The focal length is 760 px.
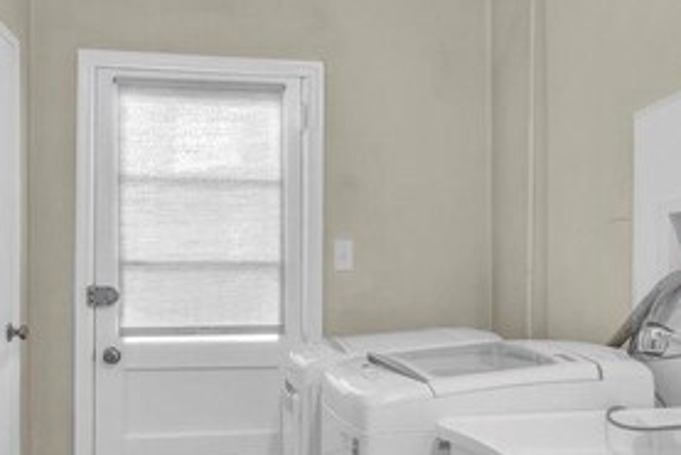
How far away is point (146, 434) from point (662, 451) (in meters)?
2.08

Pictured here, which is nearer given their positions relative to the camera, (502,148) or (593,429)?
(593,429)

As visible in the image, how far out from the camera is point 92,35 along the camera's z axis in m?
3.00

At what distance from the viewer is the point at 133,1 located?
9.95ft

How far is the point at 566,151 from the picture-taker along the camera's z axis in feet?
7.70

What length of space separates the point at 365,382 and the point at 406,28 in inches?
77.8

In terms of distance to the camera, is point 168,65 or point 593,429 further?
point 168,65

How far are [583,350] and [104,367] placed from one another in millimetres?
1874

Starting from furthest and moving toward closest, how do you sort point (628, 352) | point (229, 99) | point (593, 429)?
point (229, 99) > point (628, 352) > point (593, 429)

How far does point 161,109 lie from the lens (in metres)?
3.03

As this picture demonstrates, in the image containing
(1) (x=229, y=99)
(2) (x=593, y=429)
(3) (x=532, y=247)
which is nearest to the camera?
(2) (x=593, y=429)

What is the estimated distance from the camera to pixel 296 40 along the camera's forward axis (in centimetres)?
309

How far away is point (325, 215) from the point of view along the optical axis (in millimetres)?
3030

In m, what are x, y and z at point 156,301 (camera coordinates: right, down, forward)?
(-0.69, 0.29, 2.94)

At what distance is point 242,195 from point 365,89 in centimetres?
64

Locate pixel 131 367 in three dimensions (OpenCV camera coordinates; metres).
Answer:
(-0.78, 0.53, 2.88)

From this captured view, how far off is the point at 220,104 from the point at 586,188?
1.50m

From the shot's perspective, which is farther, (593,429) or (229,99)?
(229,99)

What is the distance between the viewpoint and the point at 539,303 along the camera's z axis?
99.0 inches

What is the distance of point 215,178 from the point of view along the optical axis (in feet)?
9.88

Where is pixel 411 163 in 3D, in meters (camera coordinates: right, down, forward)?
(0.29, -0.25, 3.10)

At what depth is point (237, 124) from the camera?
10.0 ft

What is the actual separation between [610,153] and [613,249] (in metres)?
0.26
